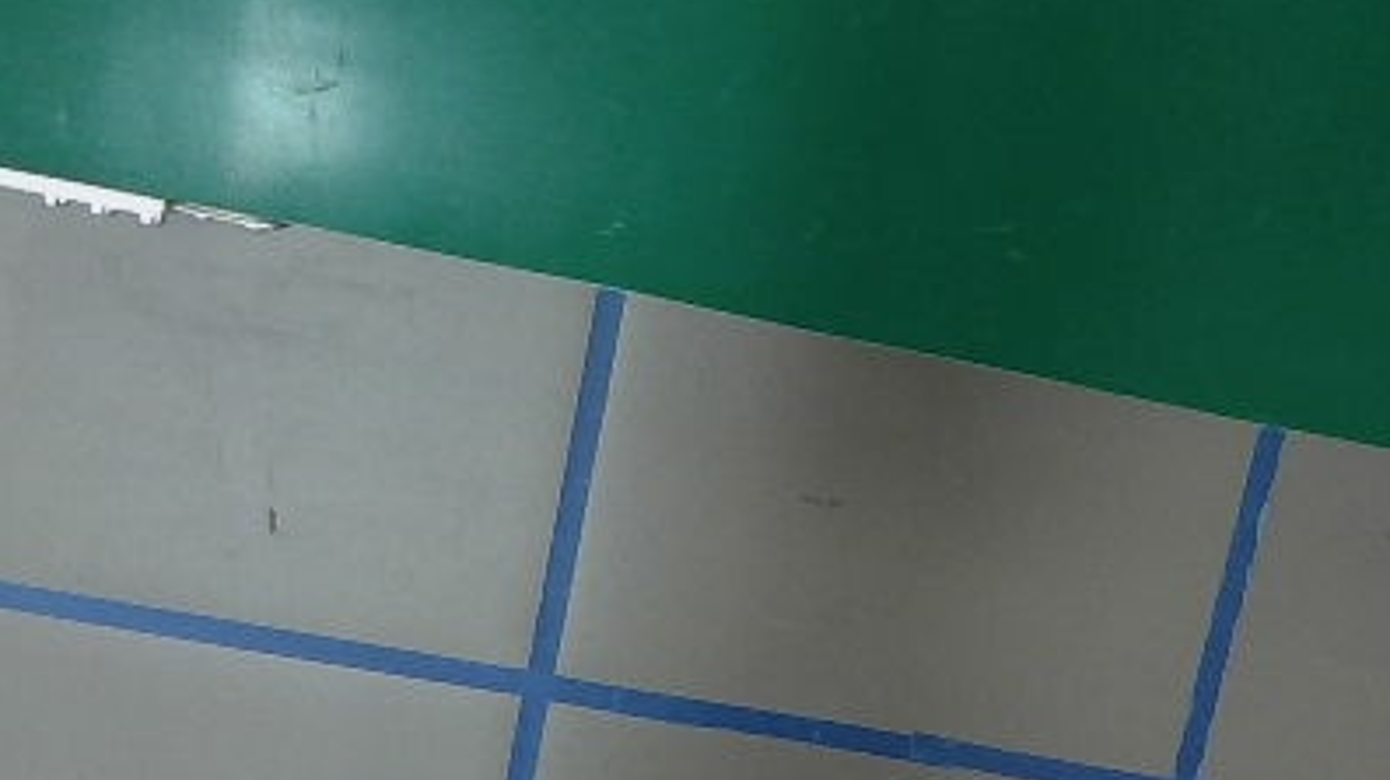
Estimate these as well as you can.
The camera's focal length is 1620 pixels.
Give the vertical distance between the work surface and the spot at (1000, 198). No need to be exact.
It's 73 millimetres up.

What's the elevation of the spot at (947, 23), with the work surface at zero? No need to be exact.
Its height is 72 millimetres.

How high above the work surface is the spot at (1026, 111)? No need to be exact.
It's 72 millimetres up.

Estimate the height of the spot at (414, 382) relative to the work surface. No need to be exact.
It's 0 millimetres up.

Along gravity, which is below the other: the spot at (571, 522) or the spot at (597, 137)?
The spot at (571, 522) is lower.

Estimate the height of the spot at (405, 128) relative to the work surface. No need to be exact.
It's 71 millimetres up.

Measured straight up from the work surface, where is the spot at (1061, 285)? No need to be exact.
It's 73 millimetres up.

